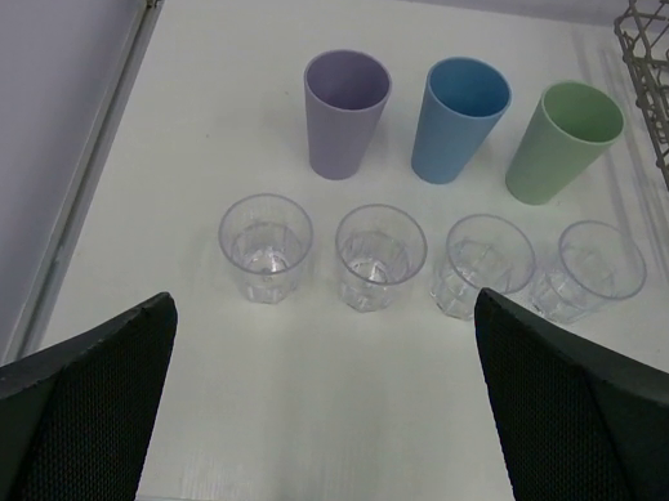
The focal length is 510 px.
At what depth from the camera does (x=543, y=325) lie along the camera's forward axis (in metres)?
0.112

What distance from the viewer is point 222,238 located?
0.476m

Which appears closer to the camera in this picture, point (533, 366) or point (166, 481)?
point (533, 366)

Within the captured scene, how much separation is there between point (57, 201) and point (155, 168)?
121mm

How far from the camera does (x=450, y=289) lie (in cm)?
50.7

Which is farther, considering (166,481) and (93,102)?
(93,102)

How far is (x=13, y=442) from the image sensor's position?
73 millimetres

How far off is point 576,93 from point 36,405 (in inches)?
22.87

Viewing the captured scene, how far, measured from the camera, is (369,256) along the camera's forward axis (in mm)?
531

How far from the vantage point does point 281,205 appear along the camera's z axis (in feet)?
1.604

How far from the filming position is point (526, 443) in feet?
0.364

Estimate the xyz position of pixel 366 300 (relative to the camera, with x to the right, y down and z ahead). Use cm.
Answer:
(3.1, 4.9, 49.4)

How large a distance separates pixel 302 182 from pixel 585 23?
56.5cm

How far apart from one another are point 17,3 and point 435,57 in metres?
0.509

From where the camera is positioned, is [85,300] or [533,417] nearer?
[533,417]

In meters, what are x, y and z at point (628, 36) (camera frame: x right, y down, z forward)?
(0.421, -0.306, 0.713)

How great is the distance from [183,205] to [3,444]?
50.3 cm

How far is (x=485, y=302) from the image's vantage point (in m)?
0.141

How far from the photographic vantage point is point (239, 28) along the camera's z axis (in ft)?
2.292

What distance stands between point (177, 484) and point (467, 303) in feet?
1.033

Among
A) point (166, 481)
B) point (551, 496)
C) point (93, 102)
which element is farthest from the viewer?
point (93, 102)

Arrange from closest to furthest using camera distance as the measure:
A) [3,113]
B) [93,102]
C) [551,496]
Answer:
[551,496] → [3,113] → [93,102]

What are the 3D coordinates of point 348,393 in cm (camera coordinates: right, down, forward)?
(1.3, 13.4, 47.5)
